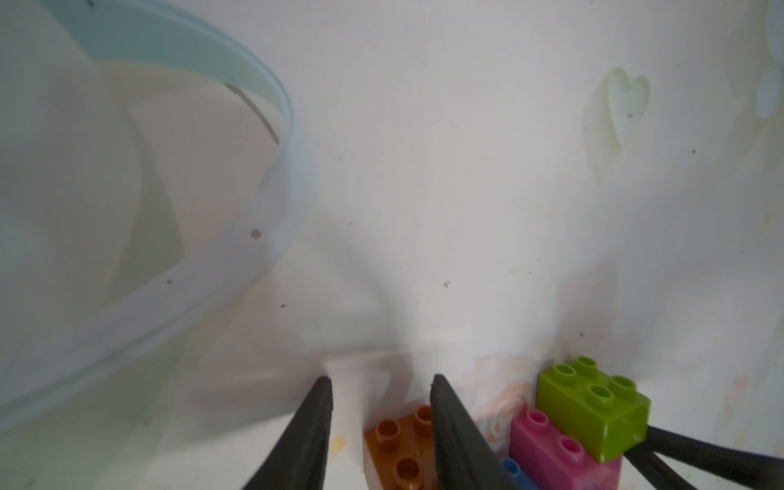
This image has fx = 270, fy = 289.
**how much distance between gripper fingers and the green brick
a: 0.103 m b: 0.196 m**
a

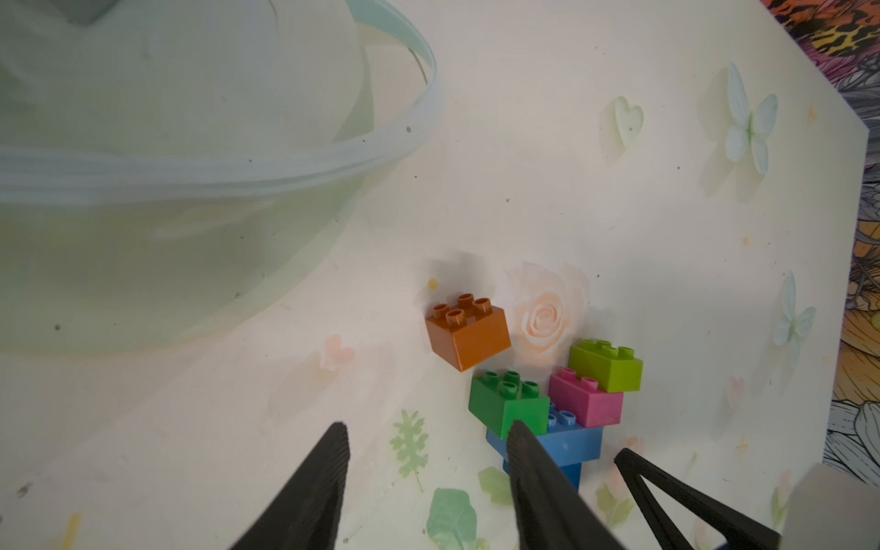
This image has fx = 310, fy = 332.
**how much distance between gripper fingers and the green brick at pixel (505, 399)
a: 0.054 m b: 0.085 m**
b

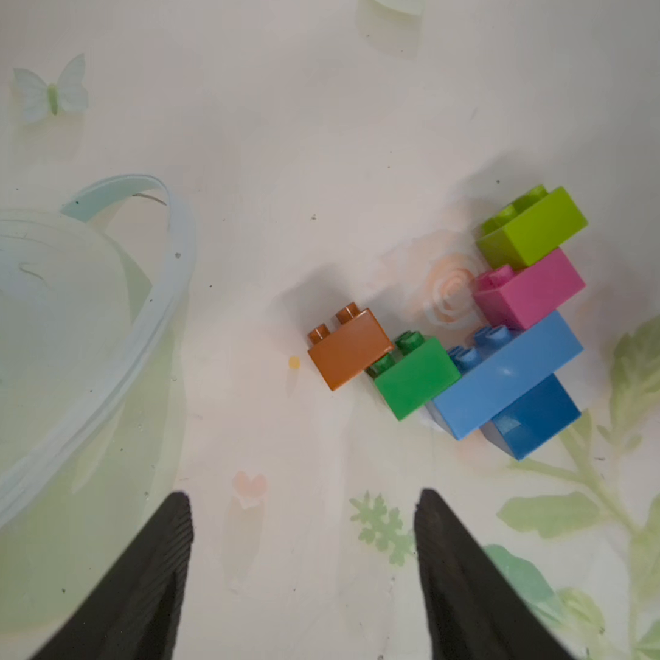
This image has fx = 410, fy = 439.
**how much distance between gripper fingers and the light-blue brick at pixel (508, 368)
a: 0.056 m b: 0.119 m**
b

